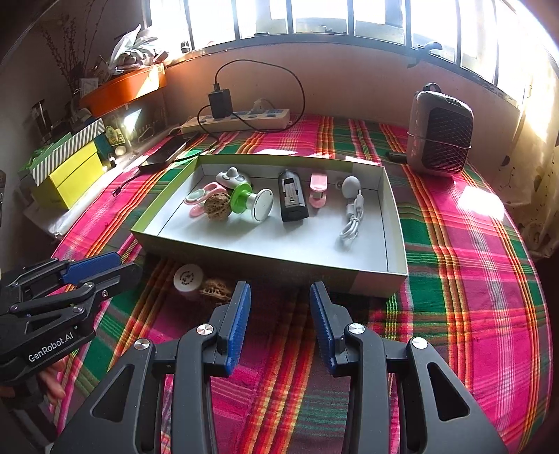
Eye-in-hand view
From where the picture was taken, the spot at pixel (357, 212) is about 21 centimeters away.
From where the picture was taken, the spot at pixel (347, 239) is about 19 centimeters away.
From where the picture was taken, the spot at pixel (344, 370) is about 6 centimeters away.
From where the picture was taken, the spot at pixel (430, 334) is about 12 centimeters away.
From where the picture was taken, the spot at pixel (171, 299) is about 16 centimeters away.
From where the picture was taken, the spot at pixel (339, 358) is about 7 centimeters away.
